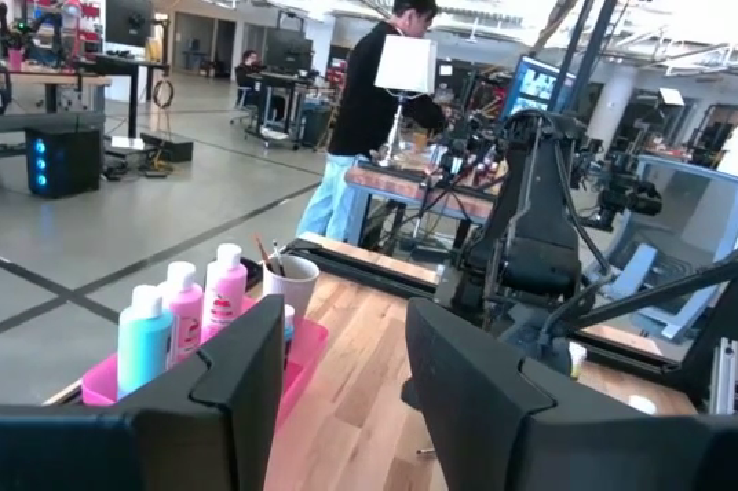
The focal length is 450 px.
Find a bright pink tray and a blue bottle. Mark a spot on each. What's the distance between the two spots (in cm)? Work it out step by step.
Bright pink tray: at (310, 340), depth: about 60.5 cm
Blue bottle: at (145, 321), depth: about 41.4 cm
Offset across the image: about 16.5 cm
Depth offset = 60.5 - 41.4 = 19.1 cm
Straight-line distance = sqrt(offset across the image^2 + depth offset^2) = sqrt(16.5^2 + 19.1^2) = 25.2 cm
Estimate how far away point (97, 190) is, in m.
3.653
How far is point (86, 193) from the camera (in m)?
3.544
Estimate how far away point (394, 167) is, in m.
2.034
